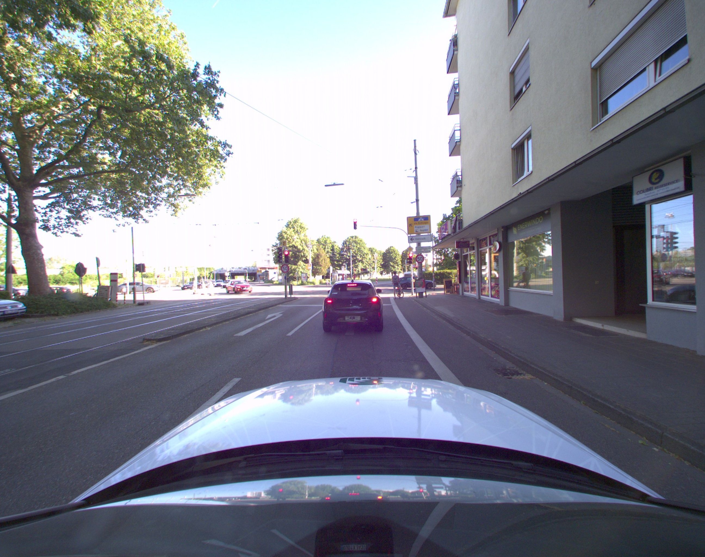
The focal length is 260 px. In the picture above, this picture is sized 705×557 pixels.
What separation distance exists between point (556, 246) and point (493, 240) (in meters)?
4.60

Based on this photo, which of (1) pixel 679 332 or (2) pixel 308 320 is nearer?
(1) pixel 679 332

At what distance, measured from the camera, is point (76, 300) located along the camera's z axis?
47.7 feet

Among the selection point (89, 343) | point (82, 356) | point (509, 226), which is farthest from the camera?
point (509, 226)

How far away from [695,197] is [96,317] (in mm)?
19075

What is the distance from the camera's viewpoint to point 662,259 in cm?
467

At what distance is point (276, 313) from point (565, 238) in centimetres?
1036

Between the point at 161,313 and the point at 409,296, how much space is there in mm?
14986

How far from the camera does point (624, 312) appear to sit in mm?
7095

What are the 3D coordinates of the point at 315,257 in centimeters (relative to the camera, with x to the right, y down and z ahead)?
(-1010, -458, 6399)

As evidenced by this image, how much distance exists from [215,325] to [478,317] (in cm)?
832

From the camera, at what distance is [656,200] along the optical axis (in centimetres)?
472

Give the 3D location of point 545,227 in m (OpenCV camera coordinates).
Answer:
(5.67, -1.47, 7.94)

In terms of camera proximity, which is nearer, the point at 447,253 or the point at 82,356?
the point at 82,356

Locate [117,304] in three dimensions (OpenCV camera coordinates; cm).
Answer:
(-1595, 181, 1754)

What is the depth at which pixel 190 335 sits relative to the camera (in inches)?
281

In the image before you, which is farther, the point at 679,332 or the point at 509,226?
the point at 509,226

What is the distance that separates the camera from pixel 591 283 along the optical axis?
6.96 metres

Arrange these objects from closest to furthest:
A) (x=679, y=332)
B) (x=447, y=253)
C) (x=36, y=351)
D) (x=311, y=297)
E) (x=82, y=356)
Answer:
(x=679, y=332), (x=82, y=356), (x=36, y=351), (x=311, y=297), (x=447, y=253)

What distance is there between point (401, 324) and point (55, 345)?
29.0ft

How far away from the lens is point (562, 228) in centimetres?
705

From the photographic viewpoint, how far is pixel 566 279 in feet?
23.1

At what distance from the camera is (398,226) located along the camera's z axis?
1748cm
